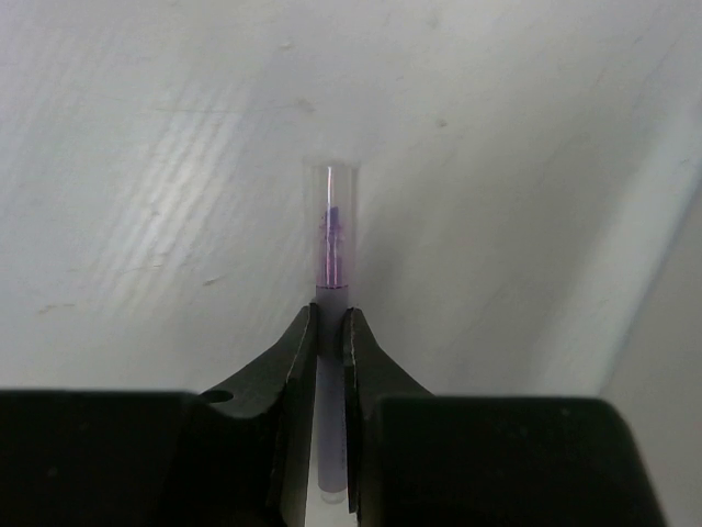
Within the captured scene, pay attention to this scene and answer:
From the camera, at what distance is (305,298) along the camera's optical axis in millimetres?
148

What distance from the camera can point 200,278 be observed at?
145 millimetres

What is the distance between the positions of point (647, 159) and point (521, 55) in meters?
0.056

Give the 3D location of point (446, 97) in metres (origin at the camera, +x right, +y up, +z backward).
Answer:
(0.031, 0.055, -0.137)

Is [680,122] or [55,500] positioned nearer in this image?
[55,500]

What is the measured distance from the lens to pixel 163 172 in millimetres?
138

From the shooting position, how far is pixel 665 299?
0.500ft

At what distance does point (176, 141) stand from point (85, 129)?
0.029 m

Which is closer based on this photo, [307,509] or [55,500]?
[55,500]

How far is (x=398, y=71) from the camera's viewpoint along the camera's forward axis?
135 millimetres

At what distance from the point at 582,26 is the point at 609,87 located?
21 mm

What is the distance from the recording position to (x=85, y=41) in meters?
0.130

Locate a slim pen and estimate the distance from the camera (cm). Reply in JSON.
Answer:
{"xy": [331, 242], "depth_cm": 14.4}

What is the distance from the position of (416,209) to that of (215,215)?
0.218 feet

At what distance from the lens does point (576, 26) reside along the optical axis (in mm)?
134

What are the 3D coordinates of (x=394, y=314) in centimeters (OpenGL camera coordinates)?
(1.5, -1.6, -15.0)

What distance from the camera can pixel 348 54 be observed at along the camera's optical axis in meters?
0.133

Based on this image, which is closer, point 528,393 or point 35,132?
point 35,132
